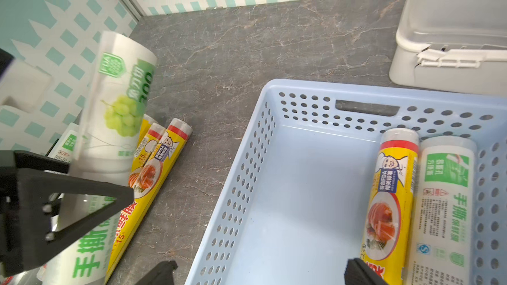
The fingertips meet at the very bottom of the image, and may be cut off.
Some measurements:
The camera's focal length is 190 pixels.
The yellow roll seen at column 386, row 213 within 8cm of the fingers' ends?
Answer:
no
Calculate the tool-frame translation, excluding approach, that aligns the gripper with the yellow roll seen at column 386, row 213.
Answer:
right 13.6cm; down 4.6cm
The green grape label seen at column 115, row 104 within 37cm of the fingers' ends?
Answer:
yes
